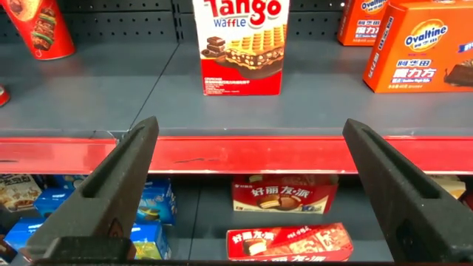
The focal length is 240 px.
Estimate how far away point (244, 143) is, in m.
0.253
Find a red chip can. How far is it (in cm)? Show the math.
Position in the image: (35, 15)
Endpoints: (20, 34), (62, 15)
Span in the image = sqrt((62 - 20)^2 + (34 - 15)^2) = 46 px
Real span ≈ 7.3 cm
Depth = focal length * real span / span in the image = 240 * 7.3 / 46 = 38.1 cm
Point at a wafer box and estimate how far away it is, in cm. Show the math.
Position in the image: (306, 243)
Endpoints: (227, 242), (351, 242)
Span in the image = 351 - 227 = 124 px
Real span ≈ 24.7 cm
Depth = focal length * real span / span in the image = 240 * 24.7 / 124 = 47.8 cm
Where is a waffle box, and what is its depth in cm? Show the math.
Position in the image: (242, 25)
Endpoints: (199, 47), (284, 47)
Span in the image = 284 - 199 = 85 px
Real span ≈ 9.7 cm
Depth = focal length * real span / span in the image = 240 * 9.7 / 85 = 27.4 cm
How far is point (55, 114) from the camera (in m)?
0.292
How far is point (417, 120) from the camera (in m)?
0.257
